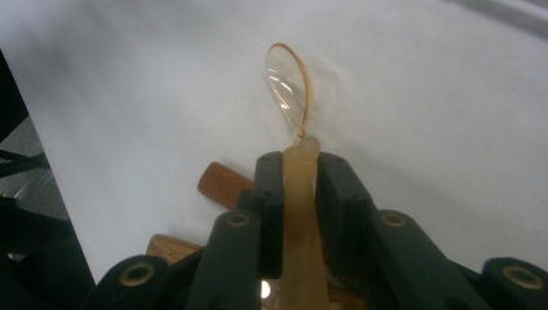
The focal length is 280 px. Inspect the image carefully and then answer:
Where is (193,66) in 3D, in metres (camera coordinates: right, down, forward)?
(-0.048, -0.053, 0.167)

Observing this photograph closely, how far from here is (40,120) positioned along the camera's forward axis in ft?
0.671

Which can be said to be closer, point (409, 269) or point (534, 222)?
point (409, 269)

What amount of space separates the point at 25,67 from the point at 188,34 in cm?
16.3

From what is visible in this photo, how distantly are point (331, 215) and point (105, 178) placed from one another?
5.74 inches

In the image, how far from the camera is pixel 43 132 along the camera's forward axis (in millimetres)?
200

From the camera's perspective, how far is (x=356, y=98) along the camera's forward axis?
12.6cm

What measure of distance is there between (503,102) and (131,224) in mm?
177

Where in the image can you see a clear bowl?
(288,80)

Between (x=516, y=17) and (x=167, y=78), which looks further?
(x=167, y=78)

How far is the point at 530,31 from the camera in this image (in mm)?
109

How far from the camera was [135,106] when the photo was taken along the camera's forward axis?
0.571 feet

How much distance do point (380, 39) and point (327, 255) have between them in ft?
0.338

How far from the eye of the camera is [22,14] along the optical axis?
259mm

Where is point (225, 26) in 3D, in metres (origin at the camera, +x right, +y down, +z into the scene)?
(-0.029, -0.077, 0.167)

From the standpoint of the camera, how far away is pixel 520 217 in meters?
0.093

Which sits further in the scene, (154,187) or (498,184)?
(154,187)

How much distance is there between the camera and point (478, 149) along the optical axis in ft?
0.339
